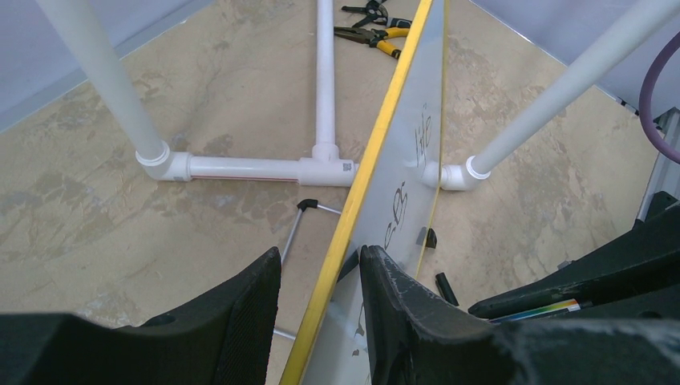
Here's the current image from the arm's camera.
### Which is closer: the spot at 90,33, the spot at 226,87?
spot at 90,33

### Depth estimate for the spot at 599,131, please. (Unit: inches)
22.3

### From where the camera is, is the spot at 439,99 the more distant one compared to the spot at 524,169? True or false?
false

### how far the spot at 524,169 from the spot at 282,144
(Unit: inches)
13.9

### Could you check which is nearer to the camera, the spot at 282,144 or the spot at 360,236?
spot at 360,236

